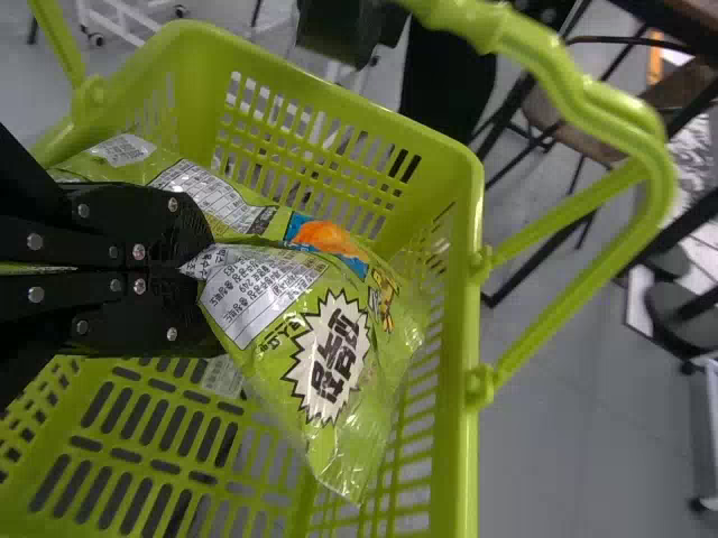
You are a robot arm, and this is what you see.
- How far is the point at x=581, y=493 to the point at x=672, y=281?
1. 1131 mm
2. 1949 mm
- 1
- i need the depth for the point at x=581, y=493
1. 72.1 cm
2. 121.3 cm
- 2
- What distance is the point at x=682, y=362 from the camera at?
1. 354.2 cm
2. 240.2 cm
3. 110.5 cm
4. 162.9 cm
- 4
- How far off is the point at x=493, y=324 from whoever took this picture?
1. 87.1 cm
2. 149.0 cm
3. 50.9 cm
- 2
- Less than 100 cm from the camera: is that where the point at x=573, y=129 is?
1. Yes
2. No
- 2
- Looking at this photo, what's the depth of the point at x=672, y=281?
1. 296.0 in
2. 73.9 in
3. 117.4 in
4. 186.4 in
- 2
